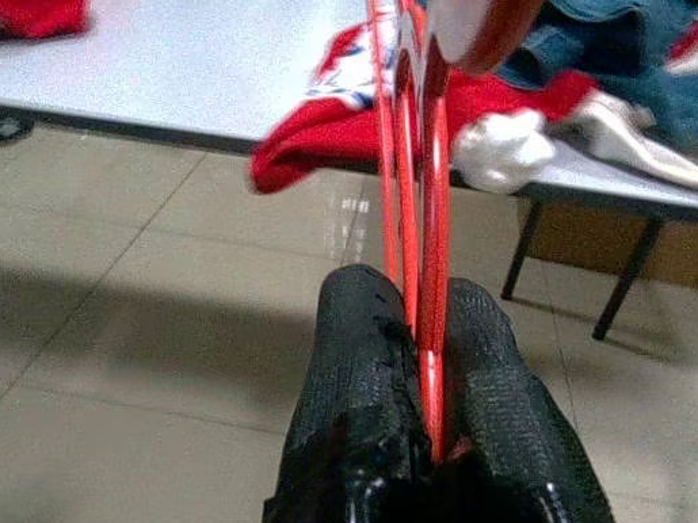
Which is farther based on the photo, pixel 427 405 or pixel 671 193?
pixel 671 193

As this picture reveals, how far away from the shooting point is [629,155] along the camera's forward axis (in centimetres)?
42.0

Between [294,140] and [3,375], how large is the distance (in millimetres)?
951

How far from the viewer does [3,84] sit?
462 mm

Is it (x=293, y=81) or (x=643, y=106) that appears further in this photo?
(x=293, y=81)

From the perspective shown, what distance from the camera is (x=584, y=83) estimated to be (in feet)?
1.389

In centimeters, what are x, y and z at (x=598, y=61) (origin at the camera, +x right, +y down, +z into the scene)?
(20.2, -16.3, 43.9)

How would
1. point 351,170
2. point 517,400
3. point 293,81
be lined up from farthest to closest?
point 293,81 → point 351,170 → point 517,400

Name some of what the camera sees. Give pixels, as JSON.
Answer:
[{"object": "red hanger", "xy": [401, 137]}]

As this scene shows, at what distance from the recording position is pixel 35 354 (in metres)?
1.094

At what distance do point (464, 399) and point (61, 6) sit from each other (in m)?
0.635

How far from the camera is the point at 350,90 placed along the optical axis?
0.436 metres

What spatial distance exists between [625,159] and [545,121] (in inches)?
2.71

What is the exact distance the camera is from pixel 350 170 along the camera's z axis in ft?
1.297

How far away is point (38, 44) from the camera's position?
1.790 ft

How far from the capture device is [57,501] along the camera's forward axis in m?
0.880

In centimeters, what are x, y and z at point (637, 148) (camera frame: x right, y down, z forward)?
(22.1, -8.7, 41.5)

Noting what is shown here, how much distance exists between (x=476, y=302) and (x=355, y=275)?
1.9 cm
